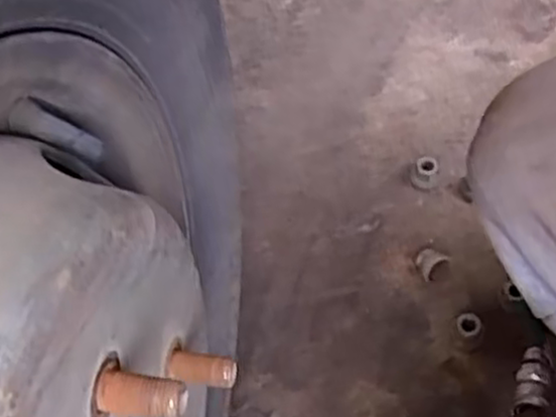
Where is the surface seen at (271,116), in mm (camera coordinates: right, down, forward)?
(-7, -105, 875)

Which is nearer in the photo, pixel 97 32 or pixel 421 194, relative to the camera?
pixel 97 32

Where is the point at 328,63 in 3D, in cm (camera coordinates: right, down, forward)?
(6.1, -17.4, 91.7)

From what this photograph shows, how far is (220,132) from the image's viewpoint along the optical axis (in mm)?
438

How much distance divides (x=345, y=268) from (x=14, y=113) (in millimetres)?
491

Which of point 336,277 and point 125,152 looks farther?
point 336,277

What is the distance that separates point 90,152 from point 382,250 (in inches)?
19.48

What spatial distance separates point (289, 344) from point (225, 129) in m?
0.329

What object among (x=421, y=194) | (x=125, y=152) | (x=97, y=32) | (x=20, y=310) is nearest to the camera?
(x=20, y=310)

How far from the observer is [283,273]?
761 mm

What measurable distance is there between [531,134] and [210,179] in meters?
0.184

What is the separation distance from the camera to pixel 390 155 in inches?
32.80

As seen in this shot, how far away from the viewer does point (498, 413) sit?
0.652 meters

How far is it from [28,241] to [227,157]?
23.1 cm

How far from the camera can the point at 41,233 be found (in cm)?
23.6

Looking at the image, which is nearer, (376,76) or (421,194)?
(421,194)

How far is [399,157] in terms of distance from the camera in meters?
0.829

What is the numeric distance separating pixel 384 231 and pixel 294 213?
95 mm

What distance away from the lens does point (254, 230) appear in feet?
2.593

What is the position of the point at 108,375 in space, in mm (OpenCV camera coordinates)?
(-57, 56, 258)

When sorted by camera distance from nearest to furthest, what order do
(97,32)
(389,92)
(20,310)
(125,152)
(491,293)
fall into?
(20,310), (97,32), (125,152), (491,293), (389,92)

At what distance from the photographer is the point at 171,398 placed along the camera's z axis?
0.835 ft

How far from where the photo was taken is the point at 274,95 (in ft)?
2.926
